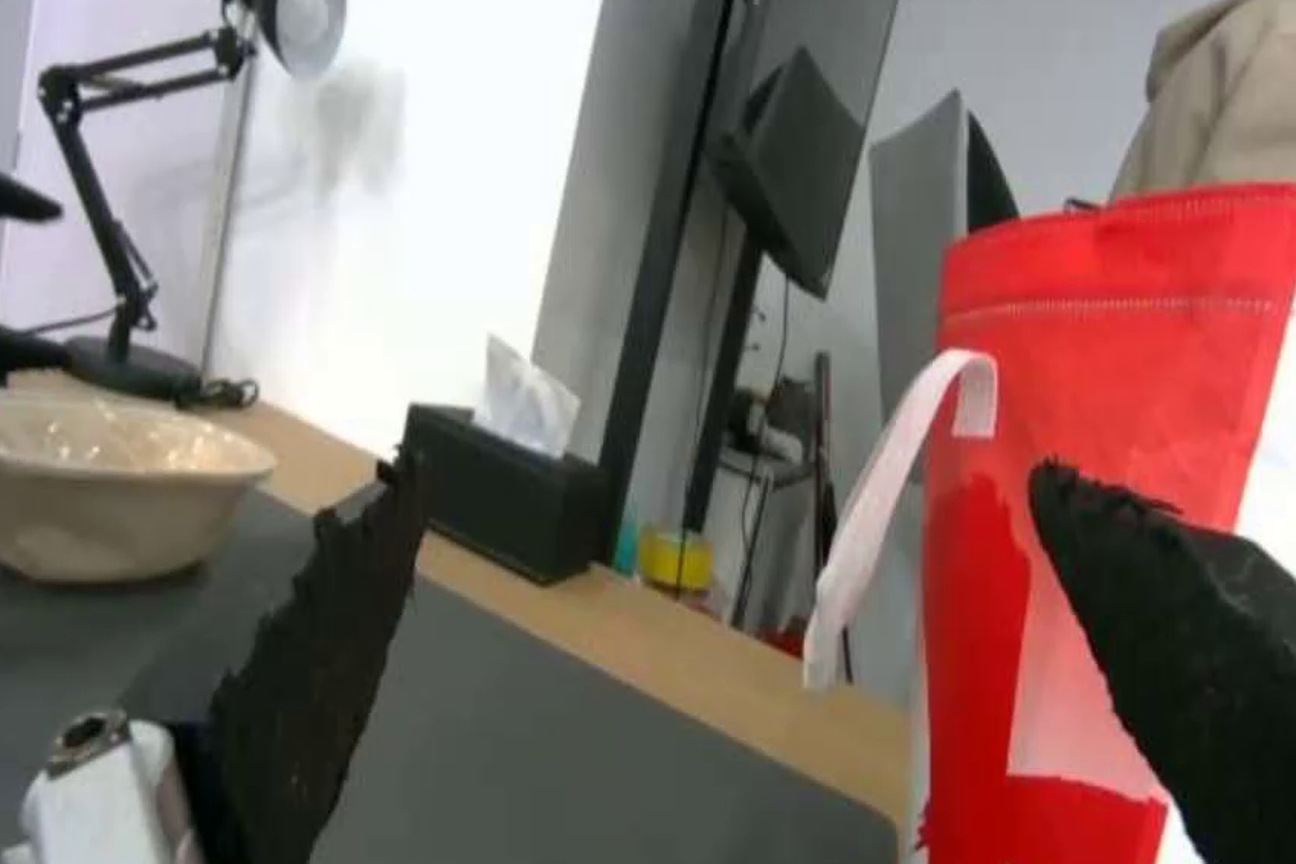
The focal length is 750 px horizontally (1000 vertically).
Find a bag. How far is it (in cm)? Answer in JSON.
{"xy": [1197, 345], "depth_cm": 21.0}
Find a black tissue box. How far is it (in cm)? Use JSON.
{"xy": [525, 509], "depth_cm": 78.4}
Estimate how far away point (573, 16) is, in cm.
93.6
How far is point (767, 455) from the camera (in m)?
2.31
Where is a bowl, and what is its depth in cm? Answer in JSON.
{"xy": [78, 490], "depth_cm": 43.8}
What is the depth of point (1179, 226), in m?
0.21
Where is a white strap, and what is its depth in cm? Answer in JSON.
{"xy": [872, 501], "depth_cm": 28.9}
